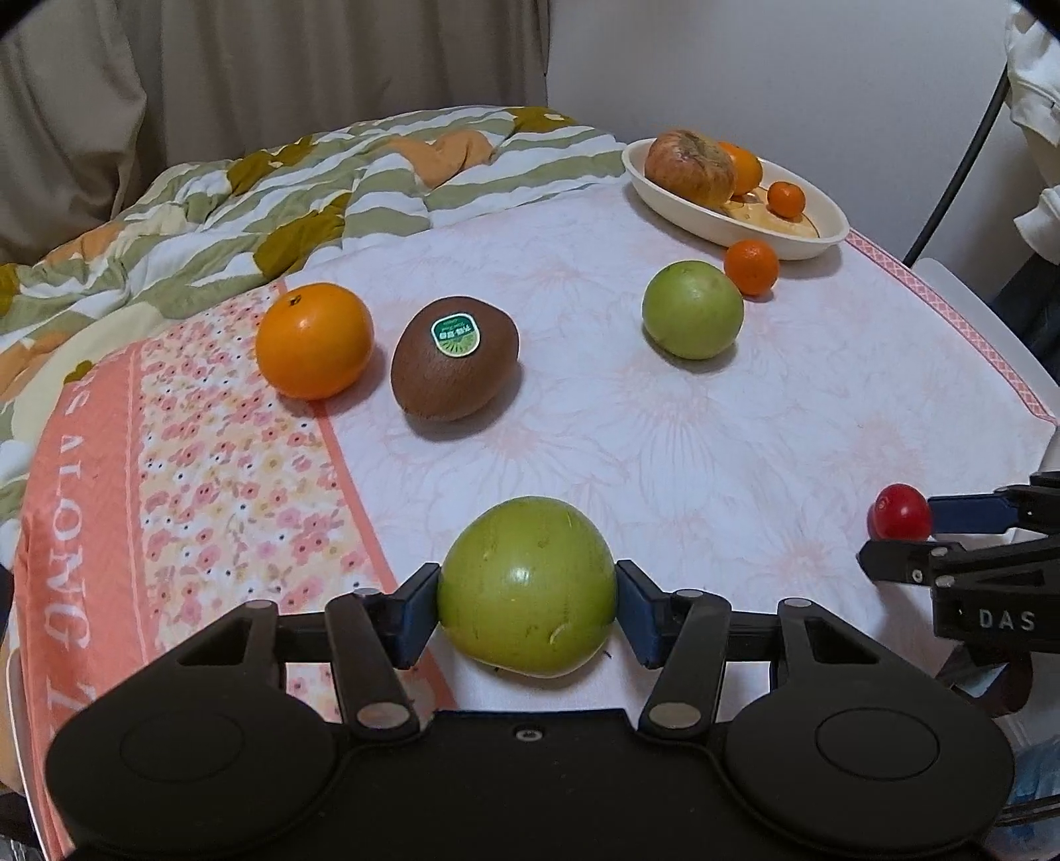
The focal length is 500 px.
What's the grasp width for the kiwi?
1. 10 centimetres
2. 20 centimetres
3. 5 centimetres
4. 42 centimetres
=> 3. 5 centimetres
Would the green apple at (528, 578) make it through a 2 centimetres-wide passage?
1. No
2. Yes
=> 1. No
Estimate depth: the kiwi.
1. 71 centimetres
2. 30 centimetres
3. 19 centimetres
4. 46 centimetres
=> 3. 19 centimetres
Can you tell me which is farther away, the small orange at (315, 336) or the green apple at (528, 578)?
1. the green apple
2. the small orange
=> 2. the small orange
